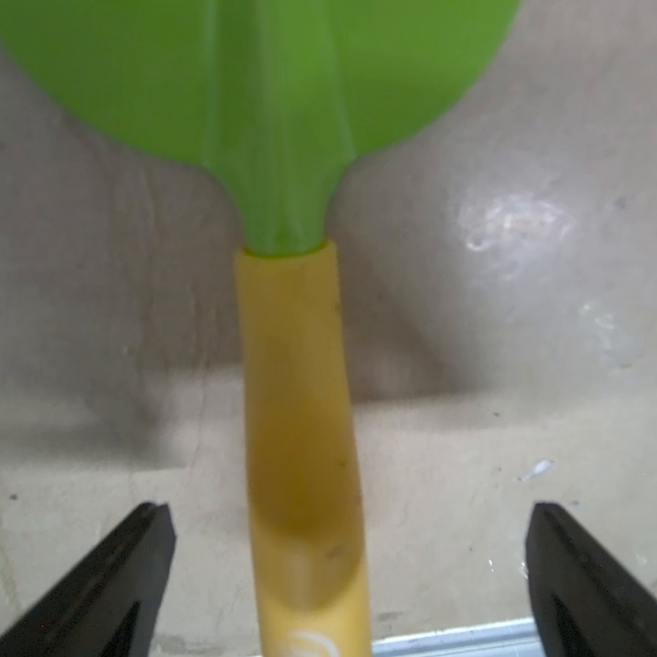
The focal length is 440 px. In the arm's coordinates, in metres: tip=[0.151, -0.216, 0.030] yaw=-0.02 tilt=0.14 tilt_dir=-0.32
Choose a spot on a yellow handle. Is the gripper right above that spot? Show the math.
Yellow handle: at (314, 564)
Where the gripper would land: (352, 524)
Error right in the image ≈ -0.008 m
Error up in the image ≈ 0.013 m, after correcting for the viewing angle (in raw pixels, the point is below the landing spot)
Image right, in the arm's axes = (cos(yaw), sin(yaw)) = (cos(-0.02), sin(-0.02)) = (1.000, -0.020)
Image up, in the arm's axes = (-sin(yaw), cos(yaw)) = (0.020, 1.000)
Move = error right · image right + error up · image up = -0.008 · (1.000, -0.020) + 0.013 · (0.020, 1.000) = (-0.008, 0.013) m
Target = tip + move = (0.151, -0.216) + (-0.008, 0.013) = (0.143, -0.203) m
Distance to move = √((-0.008)² + 0.013²) = 0.015 m
Lined up (within 0.02 m)? 0.015 < 0.02, so yes
